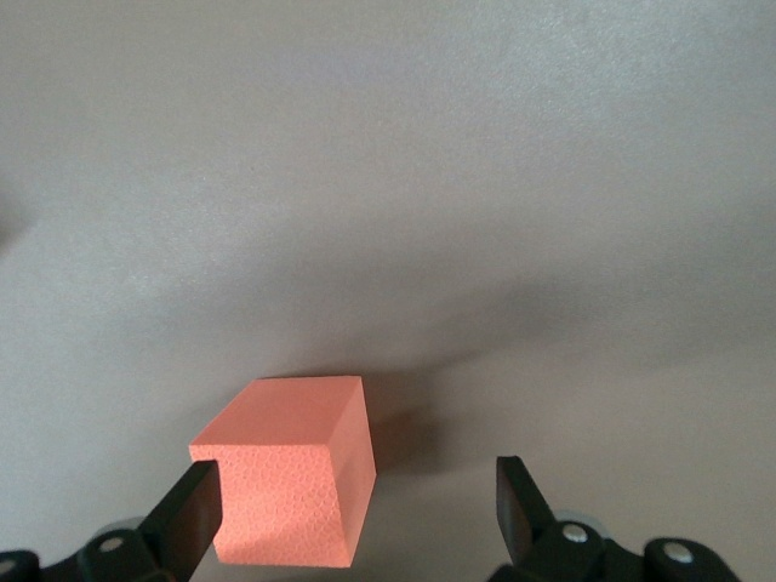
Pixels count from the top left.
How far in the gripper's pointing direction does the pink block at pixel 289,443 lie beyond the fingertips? 20 millimeters
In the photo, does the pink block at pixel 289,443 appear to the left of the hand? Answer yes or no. yes
